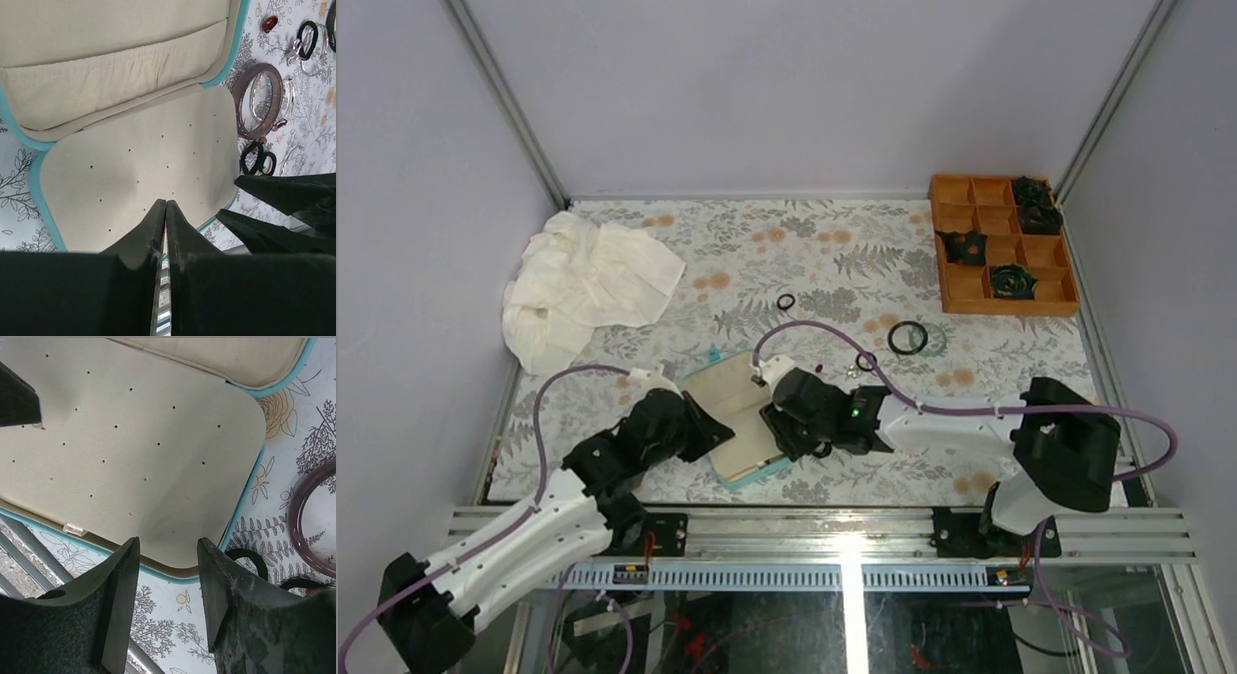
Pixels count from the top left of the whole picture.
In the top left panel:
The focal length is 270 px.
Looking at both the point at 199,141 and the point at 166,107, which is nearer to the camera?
the point at 166,107

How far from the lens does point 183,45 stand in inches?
6.76

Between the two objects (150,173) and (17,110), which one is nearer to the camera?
(17,110)

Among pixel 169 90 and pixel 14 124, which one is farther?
pixel 169 90

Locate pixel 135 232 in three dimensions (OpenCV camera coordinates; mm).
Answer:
(-12, 23, 96)

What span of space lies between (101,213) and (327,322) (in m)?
0.139

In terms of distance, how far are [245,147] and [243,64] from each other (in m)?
0.090

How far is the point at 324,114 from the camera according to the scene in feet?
1.453

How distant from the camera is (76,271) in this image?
0.109 ft

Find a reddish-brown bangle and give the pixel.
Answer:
(258, 100)

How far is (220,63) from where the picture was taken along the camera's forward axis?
198 mm

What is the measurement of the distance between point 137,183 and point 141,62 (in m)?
0.071

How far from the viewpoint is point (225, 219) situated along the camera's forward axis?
211 millimetres

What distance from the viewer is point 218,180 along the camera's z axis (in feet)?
0.739

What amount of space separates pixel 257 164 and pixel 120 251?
281 millimetres

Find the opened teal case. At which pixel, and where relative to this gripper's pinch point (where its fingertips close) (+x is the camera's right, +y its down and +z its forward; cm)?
[125, 168], offset (-2.2, -2.0, 1.2)

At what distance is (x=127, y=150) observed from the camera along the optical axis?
16.0 cm

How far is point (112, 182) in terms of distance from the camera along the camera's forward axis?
0.516 ft

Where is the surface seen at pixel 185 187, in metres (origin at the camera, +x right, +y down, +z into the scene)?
(0.013, 0.014, 0.199)
